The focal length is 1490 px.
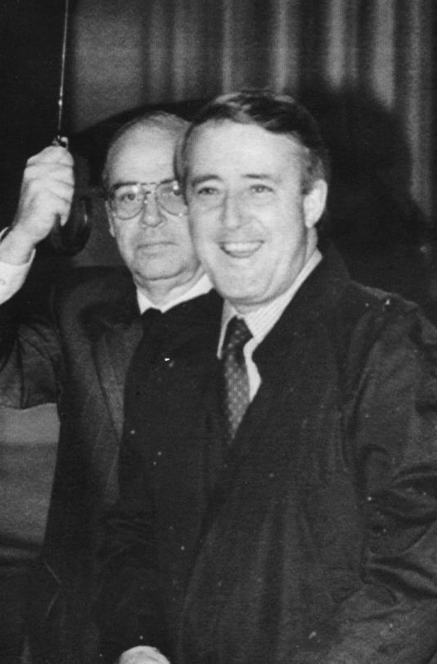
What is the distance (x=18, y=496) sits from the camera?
14.7 ft

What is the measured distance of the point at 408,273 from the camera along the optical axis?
429cm

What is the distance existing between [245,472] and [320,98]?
3.80 feet

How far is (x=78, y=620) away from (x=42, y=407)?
60cm

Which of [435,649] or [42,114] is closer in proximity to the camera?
[435,649]

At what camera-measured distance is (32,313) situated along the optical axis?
163 inches

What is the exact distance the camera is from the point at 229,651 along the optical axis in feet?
12.8

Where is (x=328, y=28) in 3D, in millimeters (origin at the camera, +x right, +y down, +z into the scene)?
(331, -910, 4455)

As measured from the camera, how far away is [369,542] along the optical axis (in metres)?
3.68

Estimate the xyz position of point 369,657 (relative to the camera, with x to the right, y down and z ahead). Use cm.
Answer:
(35, 76, 355)

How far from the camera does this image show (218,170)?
3.86 meters

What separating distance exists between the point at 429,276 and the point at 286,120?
0.67 m

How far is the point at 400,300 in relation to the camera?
406 centimetres

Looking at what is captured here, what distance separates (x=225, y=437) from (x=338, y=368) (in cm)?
37

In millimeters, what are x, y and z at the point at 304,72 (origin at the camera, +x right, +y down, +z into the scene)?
(254, -768, 4398)

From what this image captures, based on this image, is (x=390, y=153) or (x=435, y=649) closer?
(x=435, y=649)

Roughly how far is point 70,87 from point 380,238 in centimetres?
100

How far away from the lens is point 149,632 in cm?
396

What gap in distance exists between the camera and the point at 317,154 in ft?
13.2

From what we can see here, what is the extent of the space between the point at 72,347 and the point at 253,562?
2.63 feet
